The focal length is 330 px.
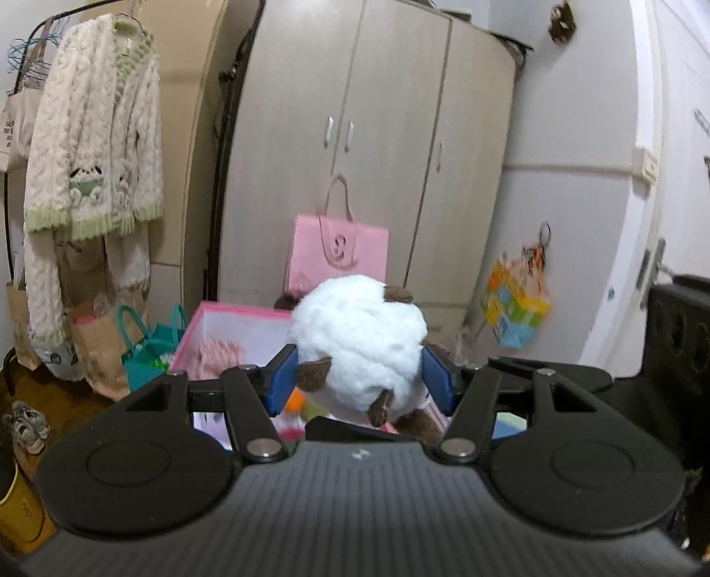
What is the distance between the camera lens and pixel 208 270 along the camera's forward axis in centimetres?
118.4

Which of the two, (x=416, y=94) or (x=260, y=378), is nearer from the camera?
(x=260, y=378)

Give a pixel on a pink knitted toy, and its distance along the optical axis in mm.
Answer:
(220,355), 360 mm

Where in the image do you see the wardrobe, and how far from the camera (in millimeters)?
(355,147), 1090 millimeters

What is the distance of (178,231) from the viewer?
3.694ft

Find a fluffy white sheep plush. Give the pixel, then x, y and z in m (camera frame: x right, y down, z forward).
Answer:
(360, 342), at (0.001, 0.030, 0.143)

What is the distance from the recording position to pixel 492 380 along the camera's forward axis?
9.1cm

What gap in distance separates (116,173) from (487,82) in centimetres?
138.8

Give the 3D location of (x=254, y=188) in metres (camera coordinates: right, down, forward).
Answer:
(-0.346, -0.286, 1.046)

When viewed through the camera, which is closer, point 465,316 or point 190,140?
point 190,140

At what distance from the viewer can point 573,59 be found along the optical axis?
0.820 meters

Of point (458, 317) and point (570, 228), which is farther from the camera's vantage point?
point (458, 317)

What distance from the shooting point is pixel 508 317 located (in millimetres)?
1003

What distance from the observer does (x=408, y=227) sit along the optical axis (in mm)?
1233

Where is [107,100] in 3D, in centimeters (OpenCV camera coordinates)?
(-69.3, -47.8, 62.0)

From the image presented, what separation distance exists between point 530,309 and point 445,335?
21.49 inches

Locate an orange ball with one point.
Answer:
(295, 402)

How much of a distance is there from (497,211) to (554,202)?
35.6 cm

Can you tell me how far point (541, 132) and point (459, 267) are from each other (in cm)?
66.2

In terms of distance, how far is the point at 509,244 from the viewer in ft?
4.021

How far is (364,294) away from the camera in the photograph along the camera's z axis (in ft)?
0.520

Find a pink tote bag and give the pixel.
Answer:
[337,253]

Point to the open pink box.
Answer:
(231,329)
